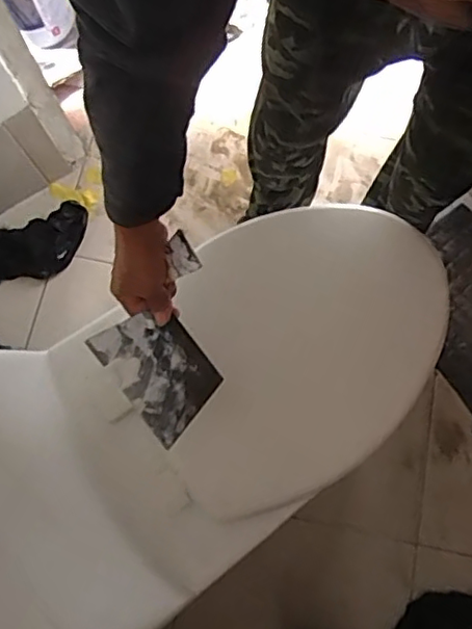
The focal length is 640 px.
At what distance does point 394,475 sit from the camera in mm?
1276

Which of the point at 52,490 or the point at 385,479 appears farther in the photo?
the point at 385,479

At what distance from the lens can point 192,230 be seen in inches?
54.81

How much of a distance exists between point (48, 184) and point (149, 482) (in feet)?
2.69

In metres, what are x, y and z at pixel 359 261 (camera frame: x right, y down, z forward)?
(0.176, -0.078, 0.900)

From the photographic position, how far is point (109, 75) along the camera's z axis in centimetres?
48.6

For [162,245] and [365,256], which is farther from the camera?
[365,256]

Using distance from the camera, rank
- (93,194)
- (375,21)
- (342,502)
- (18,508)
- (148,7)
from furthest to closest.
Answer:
(93,194) → (342,502) → (18,508) → (375,21) → (148,7)

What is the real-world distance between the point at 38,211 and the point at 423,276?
0.88m

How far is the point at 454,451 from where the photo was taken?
129.7cm

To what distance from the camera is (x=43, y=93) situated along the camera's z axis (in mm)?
1171

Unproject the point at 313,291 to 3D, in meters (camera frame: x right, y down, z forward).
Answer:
(0.109, -0.035, 0.894)

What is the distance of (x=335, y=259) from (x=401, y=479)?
1.889ft

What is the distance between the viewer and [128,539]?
0.80 metres

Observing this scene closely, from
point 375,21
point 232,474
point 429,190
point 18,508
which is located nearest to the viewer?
point 375,21

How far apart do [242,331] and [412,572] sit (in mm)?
696

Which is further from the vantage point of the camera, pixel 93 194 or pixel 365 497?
pixel 93 194

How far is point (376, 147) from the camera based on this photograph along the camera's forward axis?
1446mm

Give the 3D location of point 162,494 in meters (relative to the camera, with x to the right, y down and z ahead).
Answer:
(-0.092, 0.224, 0.847)

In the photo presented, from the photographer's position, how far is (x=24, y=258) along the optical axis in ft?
4.49

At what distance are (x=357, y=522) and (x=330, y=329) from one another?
52.5 cm

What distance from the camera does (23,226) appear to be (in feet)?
4.56

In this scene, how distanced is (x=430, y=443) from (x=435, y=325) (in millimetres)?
476
